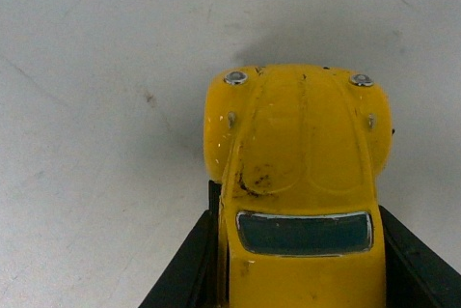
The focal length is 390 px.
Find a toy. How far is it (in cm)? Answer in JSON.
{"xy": [297, 177], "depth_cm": 8.2}
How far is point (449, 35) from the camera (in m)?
0.121
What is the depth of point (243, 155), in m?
0.083
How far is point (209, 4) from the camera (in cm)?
10.7
